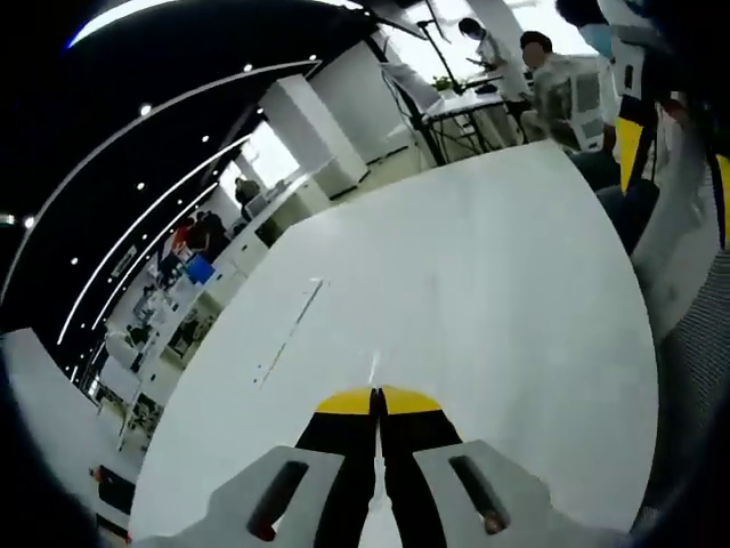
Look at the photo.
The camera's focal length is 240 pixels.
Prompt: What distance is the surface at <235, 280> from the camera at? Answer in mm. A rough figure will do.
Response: 2180 mm

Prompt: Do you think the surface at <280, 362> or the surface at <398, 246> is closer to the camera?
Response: The surface at <280, 362>

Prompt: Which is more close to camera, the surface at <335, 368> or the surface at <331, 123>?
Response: The surface at <335, 368>

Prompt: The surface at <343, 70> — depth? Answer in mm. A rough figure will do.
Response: 3691 mm

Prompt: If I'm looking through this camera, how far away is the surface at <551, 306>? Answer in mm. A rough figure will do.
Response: 236 mm

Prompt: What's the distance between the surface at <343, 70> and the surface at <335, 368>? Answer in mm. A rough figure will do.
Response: 5542 mm

